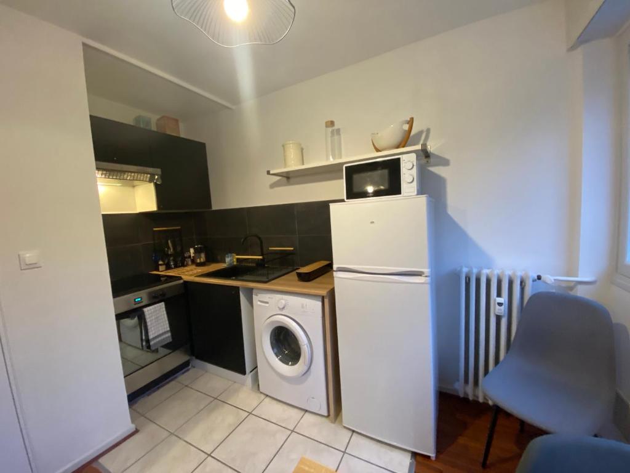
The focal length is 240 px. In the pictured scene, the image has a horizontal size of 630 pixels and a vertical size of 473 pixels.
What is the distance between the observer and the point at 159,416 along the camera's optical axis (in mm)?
1746

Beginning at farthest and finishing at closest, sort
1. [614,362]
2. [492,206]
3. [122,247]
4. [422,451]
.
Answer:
[122,247] → [492,206] → [422,451] → [614,362]

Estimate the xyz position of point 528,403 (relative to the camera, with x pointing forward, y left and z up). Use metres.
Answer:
(1.11, -0.97, -0.76)

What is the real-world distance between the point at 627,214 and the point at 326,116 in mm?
1936

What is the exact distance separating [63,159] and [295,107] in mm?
1665

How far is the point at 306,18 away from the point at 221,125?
1511 mm

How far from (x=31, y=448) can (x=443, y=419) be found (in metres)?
2.33

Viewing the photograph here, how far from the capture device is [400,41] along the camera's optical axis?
5.61 ft

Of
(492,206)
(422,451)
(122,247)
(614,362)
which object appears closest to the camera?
(614,362)

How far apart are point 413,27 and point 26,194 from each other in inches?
95.6

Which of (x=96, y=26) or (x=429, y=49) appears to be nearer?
(x=96, y=26)

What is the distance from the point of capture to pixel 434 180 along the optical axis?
1735 mm

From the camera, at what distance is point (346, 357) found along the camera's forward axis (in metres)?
1.49

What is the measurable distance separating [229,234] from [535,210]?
2593 mm

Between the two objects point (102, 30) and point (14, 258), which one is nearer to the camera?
point (14, 258)

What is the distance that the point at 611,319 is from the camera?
4.07 ft

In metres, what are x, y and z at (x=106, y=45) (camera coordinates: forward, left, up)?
(1.58, 1.35, 1.24)

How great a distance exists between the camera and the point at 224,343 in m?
2.02

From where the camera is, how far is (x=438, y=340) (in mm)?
1832

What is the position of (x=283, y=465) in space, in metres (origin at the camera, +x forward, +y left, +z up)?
(1.35, 0.18, -1.27)

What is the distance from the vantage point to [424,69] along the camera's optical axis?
67.6 inches

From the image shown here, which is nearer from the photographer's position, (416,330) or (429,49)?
(416,330)

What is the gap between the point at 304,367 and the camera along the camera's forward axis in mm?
1623
